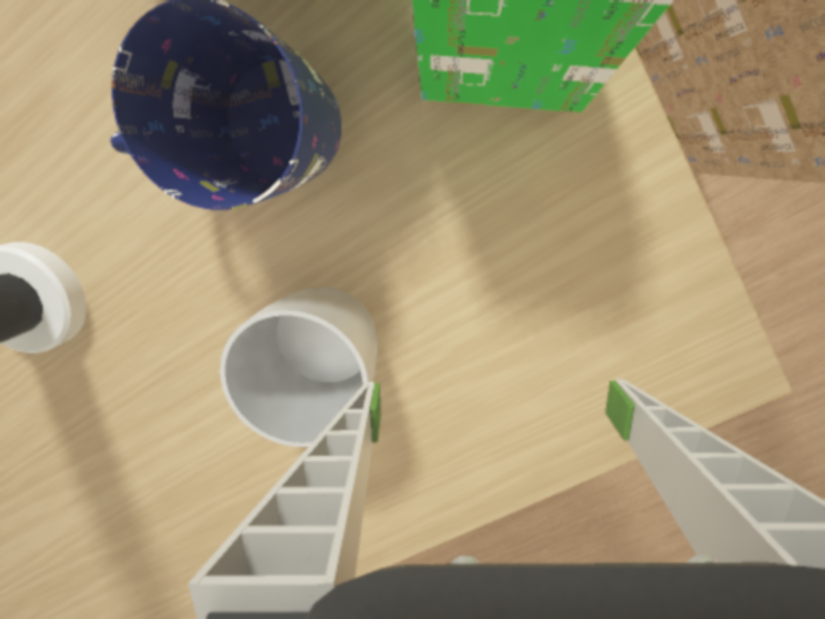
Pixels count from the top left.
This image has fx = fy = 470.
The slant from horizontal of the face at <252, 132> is 0 deg.
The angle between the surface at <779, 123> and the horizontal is 90 deg.
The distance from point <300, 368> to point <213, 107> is 20.1 cm.
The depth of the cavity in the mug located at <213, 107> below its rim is 10.8 cm.
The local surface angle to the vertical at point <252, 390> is 2 deg.
